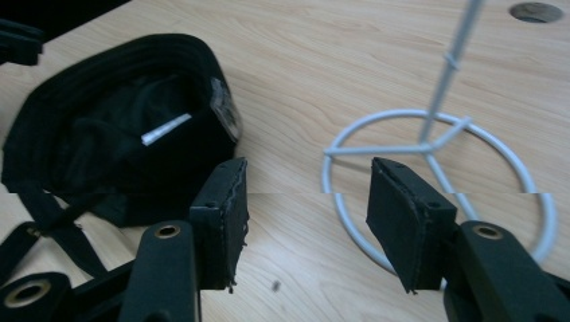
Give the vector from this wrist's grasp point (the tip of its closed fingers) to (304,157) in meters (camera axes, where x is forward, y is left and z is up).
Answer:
(0.116, -0.007, 0.009)

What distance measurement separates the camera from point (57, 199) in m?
0.22

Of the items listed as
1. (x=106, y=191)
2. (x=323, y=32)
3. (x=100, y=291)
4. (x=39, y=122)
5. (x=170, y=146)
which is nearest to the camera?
(x=100, y=291)

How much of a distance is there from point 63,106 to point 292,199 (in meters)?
0.23

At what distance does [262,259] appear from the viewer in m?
0.18

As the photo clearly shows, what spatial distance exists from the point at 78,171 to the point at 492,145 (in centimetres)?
31.8

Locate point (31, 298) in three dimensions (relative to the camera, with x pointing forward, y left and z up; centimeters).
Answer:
(5.2, 4.5, -2.5)

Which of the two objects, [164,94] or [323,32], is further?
[323,32]

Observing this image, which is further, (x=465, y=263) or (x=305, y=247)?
(x=305, y=247)

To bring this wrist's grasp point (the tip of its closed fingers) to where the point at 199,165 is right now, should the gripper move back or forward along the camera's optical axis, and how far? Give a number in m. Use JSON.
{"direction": "forward", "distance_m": 0.072}

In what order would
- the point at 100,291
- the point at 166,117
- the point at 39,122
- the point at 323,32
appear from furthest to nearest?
the point at 323,32 → the point at 39,122 → the point at 166,117 → the point at 100,291

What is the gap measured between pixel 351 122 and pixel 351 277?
0.13 metres

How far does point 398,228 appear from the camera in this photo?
0.08 m

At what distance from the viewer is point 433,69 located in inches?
10.92

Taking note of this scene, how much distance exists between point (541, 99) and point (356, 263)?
0.683 feet

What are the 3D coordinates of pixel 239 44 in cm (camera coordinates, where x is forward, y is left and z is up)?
(35.1, 5.4, 13.9)

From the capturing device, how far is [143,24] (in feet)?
1.39

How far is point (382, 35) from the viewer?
32.6 cm

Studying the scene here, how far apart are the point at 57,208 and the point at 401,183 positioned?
0.22 m

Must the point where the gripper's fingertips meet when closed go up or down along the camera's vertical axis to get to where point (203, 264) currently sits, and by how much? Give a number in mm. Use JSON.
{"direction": "down", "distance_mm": 19}

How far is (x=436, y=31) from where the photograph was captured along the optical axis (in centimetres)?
31.7

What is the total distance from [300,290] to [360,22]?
31.4 centimetres

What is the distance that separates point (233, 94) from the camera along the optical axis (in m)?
0.29

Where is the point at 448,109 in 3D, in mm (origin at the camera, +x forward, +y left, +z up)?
(241, -136, 43)

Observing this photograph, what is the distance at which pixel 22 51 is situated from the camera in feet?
0.81

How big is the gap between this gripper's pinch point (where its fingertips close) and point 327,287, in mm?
87

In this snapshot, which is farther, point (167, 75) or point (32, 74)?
point (32, 74)
